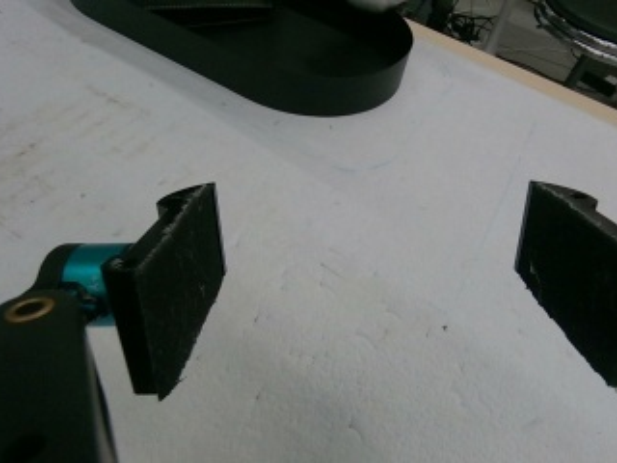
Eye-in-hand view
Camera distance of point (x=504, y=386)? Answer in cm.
approx. 17.4 centimeters

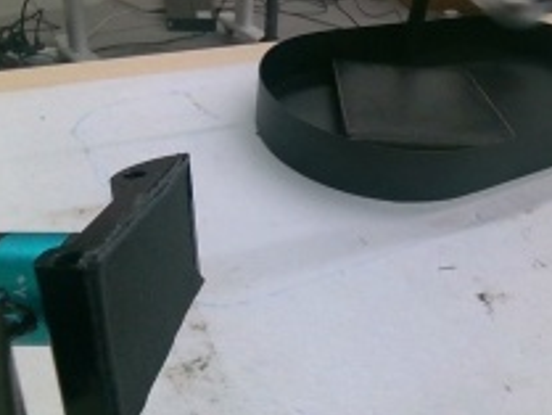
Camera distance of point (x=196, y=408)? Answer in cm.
approx. 18.9 centimeters

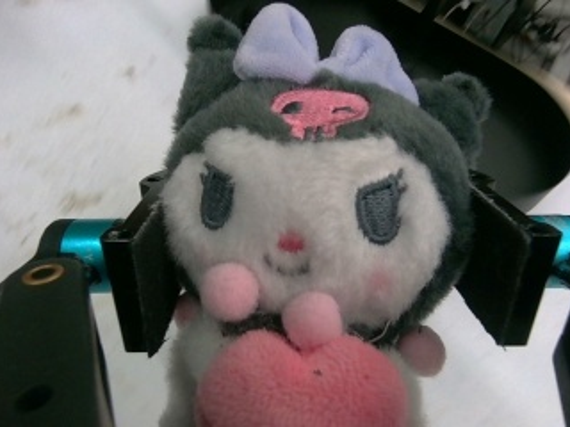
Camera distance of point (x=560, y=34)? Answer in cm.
approx. 161.1 centimeters

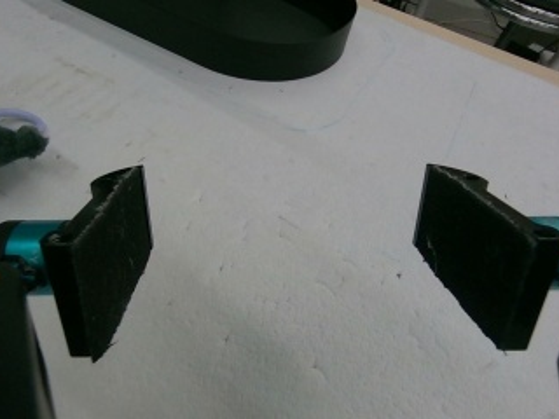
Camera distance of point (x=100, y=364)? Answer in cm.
approx. 14.0 centimeters

